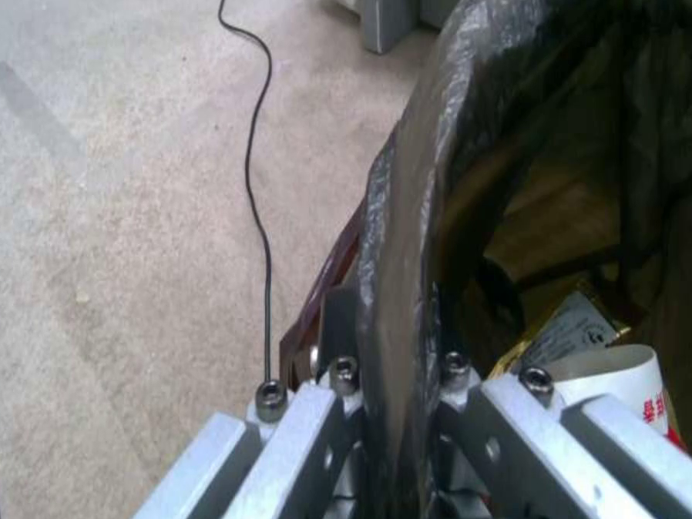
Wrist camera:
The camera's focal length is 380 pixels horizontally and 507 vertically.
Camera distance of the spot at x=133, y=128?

0.693 m, roughly.

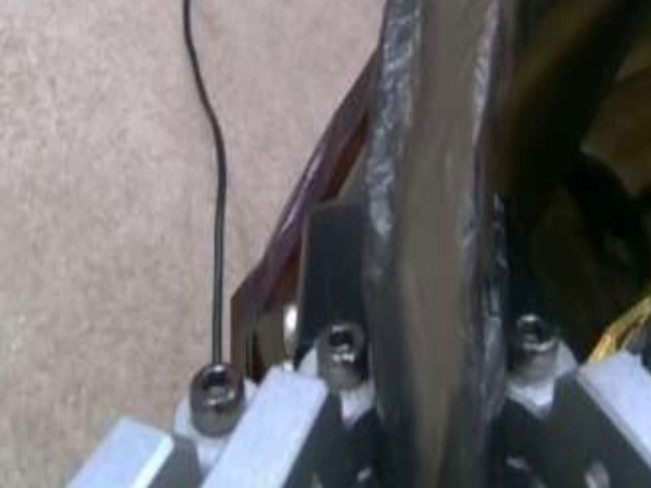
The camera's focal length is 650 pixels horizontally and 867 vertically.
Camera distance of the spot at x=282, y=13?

0.610 m, roughly.

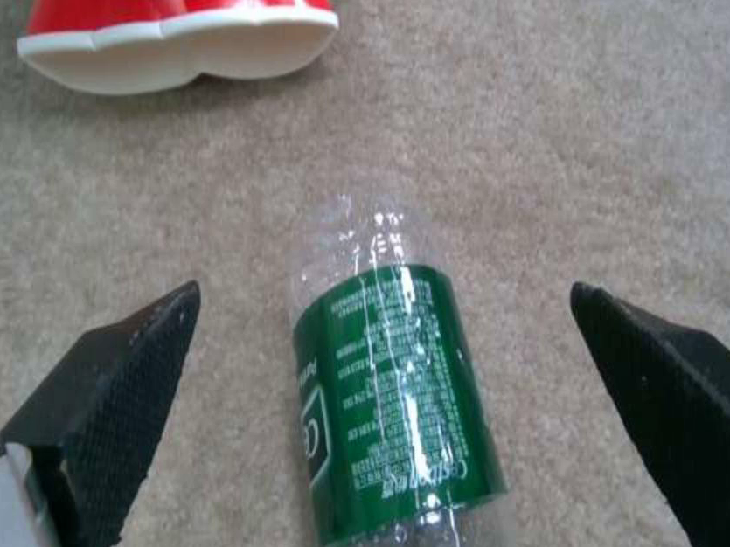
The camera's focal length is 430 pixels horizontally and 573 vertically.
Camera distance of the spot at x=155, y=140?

0.225 m, roughly.

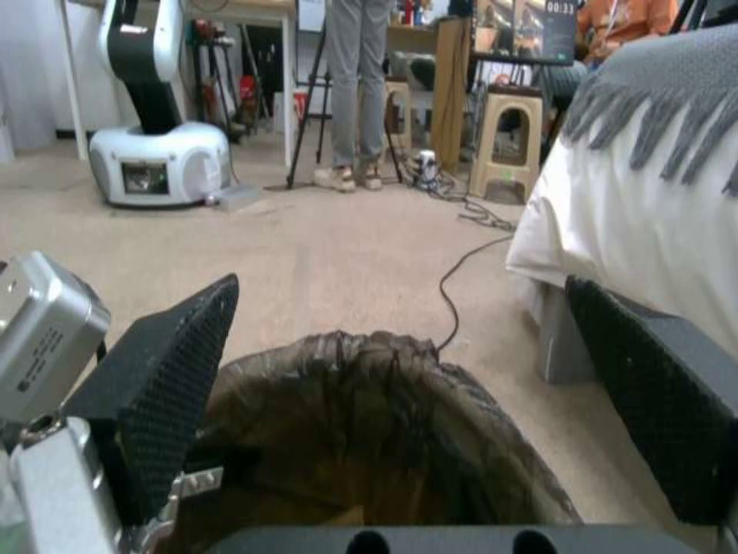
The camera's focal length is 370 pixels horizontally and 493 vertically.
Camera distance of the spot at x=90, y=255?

1.155 m, roughly.

